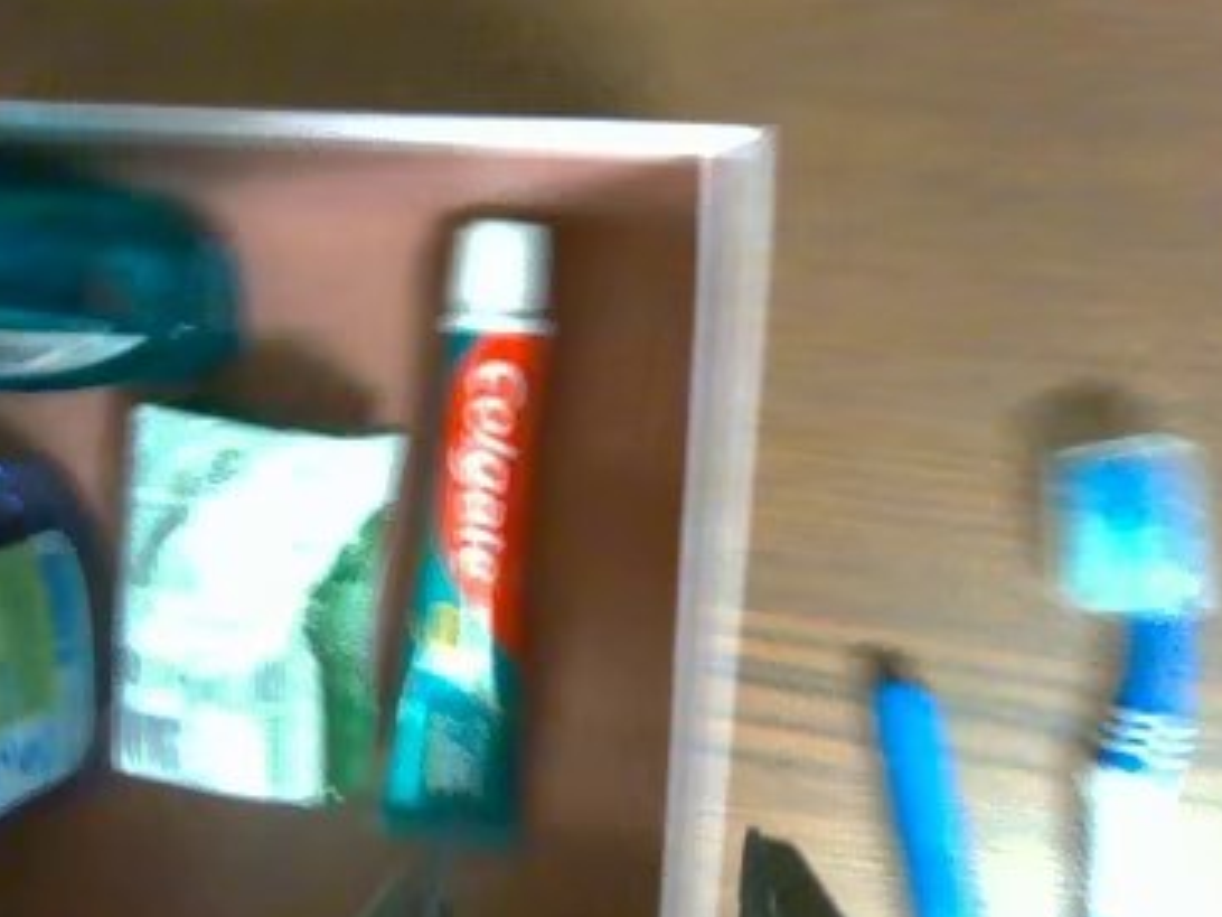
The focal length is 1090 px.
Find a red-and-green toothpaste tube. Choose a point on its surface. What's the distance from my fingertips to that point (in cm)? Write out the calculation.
Where the fingertips would meet: at (548, 910), depth ≈ 9.5 cm
Red-and-green toothpaste tube: at (461, 710), depth ≈ 24.8 cm
Forward = object depth - fingertip depth = 24.8 - 9.5 = 15.3 cm
Right of the fingertips ≈ -2.0 cm
Down from the fingertips ≈ 1.1 cm
Straight-line distance = √(forward² + right² + down²) = √(15.3² + (-2.0)² + 1.1²) = 15.5 cm
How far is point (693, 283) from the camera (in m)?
0.246
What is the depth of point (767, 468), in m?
0.250
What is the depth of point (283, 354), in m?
0.259
